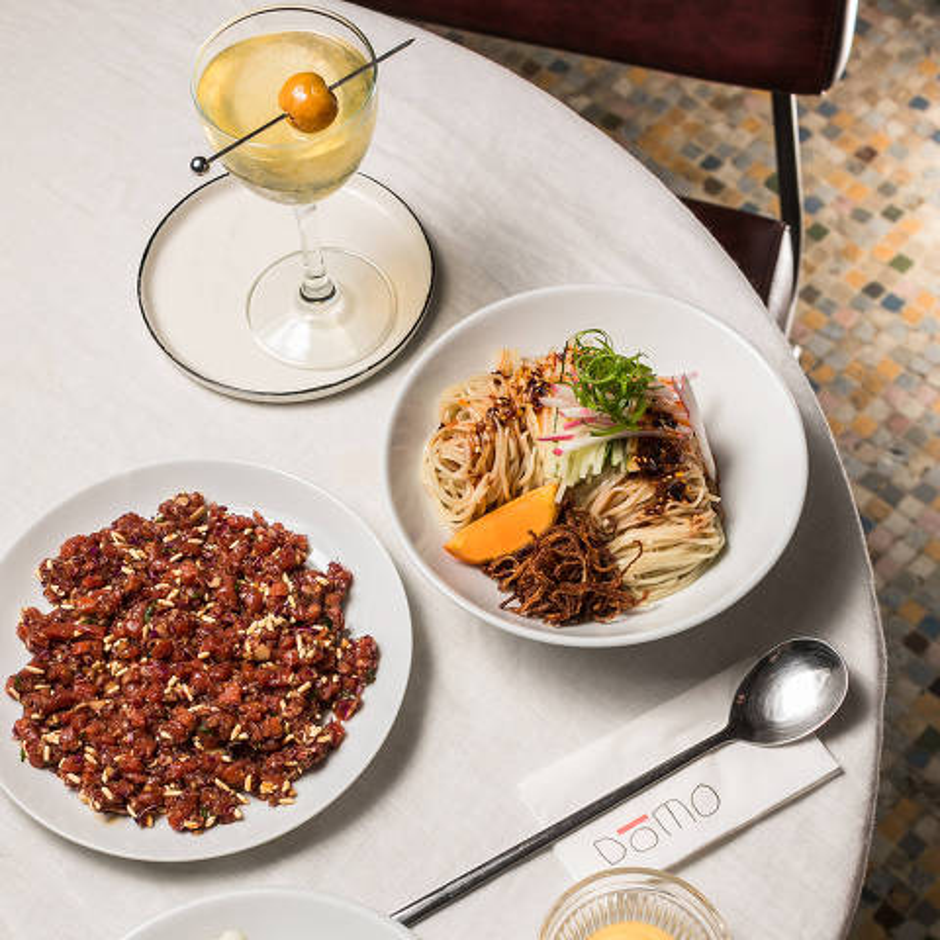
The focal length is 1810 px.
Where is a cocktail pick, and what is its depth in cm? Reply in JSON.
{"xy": [208, 161], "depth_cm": 79.1}
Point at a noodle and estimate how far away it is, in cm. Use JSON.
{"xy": [613, 496], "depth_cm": 81.2}
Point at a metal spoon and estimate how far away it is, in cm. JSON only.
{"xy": [752, 717], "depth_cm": 78.4}
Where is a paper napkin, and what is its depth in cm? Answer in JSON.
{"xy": [676, 798], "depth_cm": 77.1}
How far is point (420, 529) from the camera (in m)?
0.795
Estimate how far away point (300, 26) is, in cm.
83.0
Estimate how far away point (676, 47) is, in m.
1.023
